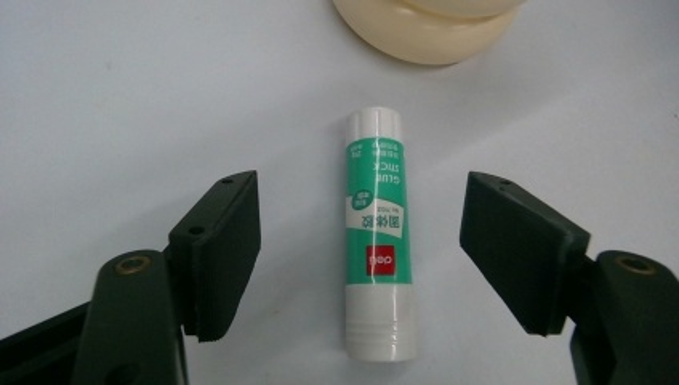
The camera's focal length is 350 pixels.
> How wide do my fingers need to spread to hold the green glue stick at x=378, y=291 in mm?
Approximately 24 mm.
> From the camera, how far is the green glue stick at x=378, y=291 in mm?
I'd estimate 127 mm.
